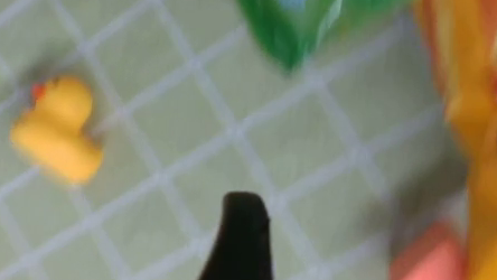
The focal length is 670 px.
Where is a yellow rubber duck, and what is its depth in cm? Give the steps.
Position in the image: (46, 133)
Endpoints: (43, 166), (89, 90)
Span in pixels = √((89 - 43)² + (166 - 90)²) = 89 px
Actual span ≈ 4.6 cm
Distance = focal length × actual span / span in pixels = 670 × 4.6 / 89 = 34.6 cm
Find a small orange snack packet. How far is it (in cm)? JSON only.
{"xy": [481, 19], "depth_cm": 23.5}
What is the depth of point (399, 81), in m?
0.323
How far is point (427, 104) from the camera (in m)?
0.321
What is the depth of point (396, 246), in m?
0.331
